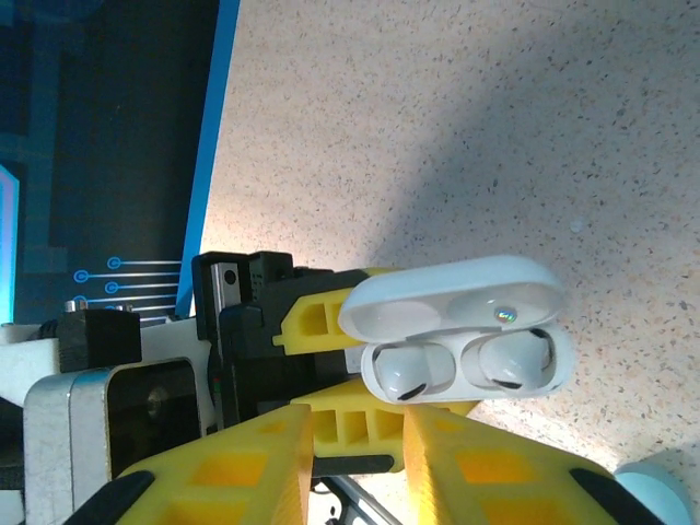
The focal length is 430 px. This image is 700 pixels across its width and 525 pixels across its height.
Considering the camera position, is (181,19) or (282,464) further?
(181,19)

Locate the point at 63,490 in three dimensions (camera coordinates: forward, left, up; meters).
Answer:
(0.096, 0.065, -0.051)

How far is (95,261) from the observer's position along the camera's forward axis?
0.573 m

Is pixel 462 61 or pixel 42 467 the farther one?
pixel 462 61

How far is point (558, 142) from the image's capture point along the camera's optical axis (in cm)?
27.9

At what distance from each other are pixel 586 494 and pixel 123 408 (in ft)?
0.324

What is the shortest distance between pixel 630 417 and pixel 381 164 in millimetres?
261

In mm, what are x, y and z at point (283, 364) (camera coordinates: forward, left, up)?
(170, 27, -39)

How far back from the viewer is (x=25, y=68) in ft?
1.506

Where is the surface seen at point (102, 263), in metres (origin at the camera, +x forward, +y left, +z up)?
(0.579, 0.340, 0.005)

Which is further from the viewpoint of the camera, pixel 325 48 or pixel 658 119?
pixel 325 48

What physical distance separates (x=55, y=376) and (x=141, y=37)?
0.559m

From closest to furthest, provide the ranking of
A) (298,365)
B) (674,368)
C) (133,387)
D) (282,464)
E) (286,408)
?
(282,464) < (286,408) < (133,387) < (298,365) < (674,368)

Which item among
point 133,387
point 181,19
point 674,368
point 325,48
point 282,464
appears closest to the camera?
point 282,464

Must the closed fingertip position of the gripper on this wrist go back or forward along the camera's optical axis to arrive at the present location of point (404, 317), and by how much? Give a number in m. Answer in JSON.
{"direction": "forward", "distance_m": 0.025}

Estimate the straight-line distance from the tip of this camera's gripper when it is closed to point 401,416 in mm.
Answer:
47

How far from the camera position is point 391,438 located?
5.26 inches

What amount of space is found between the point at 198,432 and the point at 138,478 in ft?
0.240

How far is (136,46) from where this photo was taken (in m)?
0.526

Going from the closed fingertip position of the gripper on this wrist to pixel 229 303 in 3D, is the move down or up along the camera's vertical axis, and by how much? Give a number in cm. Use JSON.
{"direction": "up", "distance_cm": 2.0}

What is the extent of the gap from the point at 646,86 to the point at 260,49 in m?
0.404

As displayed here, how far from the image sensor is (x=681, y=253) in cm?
23.6

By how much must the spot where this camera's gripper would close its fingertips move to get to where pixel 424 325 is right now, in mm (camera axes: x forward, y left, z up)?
(26, -19, 18)

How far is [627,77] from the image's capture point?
253mm

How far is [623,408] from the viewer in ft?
0.840

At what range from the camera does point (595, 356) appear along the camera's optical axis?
267mm

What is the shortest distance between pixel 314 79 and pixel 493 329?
391 mm
